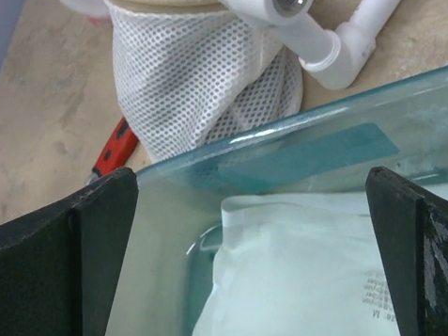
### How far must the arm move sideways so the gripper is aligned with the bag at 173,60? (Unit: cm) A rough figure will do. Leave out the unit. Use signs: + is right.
-6

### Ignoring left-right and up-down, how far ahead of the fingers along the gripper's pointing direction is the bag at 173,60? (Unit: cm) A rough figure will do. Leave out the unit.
14

